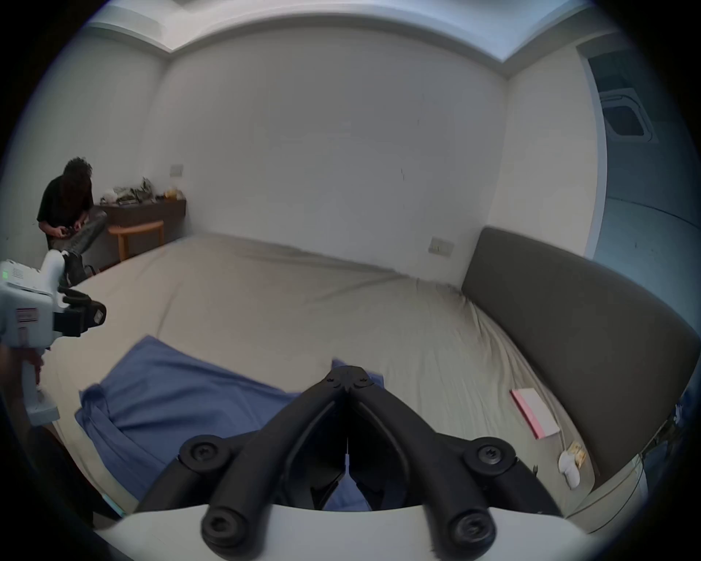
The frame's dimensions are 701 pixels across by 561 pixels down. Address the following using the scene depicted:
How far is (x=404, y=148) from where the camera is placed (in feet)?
3.64

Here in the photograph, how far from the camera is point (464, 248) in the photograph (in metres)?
1.31

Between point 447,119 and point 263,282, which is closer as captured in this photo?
point 263,282

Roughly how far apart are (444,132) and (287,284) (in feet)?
4.41

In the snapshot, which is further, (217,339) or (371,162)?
(371,162)

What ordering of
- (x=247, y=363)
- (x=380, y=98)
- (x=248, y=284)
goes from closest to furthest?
(x=247, y=363) < (x=248, y=284) < (x=380, y=98)

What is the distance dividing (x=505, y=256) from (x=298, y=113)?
61.06 inches

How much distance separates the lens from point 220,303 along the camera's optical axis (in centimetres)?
61.8

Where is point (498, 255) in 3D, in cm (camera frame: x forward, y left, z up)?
(100.2, -86.2, 14.5)

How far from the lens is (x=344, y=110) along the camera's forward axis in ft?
3.39

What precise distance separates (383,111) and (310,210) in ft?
2.69

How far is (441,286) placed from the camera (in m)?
1.35

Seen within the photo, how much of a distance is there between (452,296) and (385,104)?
1313 millimetres

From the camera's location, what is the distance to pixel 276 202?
1270 mm

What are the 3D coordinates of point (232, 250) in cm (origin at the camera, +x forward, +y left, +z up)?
(108.8, 70.1, 17.8)

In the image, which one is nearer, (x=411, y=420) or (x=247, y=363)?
(x=411, y=420)

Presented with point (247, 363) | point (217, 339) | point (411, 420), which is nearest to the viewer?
point (411, 420)

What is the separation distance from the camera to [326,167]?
117.8 cm

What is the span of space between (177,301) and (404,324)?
844 millimetres

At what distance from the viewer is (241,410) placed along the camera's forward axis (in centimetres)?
31.8

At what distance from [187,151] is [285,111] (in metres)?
0.89

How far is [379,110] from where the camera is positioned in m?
1.02

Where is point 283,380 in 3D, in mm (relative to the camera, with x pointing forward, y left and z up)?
(424, 154, -227)
